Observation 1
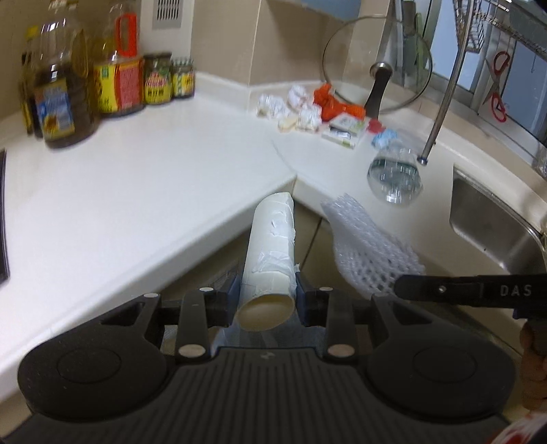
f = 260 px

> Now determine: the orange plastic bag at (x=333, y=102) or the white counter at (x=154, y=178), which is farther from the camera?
orange plastic bag
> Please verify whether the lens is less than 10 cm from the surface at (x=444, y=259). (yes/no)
No
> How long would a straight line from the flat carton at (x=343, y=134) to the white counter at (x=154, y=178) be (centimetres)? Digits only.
35.1
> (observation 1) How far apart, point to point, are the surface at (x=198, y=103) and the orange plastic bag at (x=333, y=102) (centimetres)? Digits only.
30.8
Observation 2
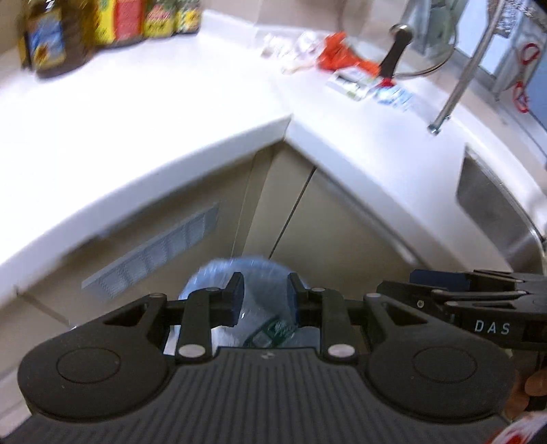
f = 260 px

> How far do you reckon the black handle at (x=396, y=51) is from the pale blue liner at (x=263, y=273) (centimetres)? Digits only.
61.5
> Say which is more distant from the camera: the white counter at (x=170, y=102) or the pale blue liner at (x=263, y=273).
pale blue liner
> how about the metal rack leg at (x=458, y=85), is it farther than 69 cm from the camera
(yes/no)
No
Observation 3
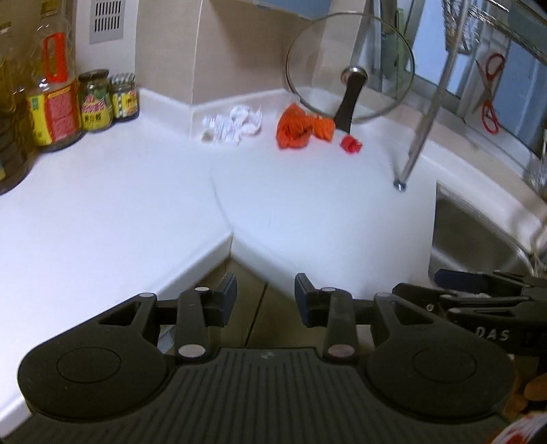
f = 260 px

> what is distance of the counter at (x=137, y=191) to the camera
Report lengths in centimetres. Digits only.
31.4
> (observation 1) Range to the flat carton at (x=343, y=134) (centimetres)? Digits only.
46.2
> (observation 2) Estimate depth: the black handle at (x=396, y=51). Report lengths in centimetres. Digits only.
48.0
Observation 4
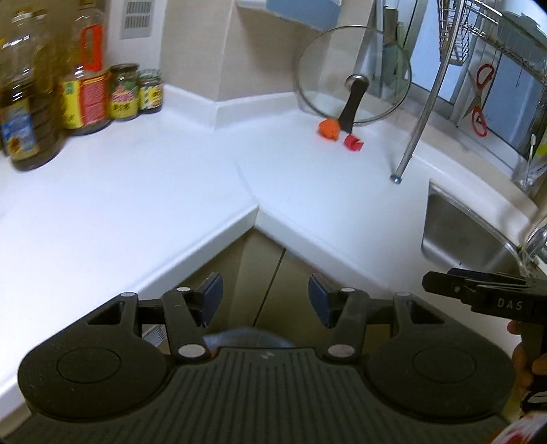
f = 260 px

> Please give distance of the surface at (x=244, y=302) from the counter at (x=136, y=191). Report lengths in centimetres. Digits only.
34.1
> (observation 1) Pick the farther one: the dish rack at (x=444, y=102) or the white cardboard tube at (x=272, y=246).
dish rack
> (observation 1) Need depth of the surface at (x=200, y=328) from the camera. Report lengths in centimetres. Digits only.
7.2
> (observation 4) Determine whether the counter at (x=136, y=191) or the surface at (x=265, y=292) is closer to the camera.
counter at (x=136, y=191)
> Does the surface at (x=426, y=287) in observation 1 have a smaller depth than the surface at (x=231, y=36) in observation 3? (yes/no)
Yes
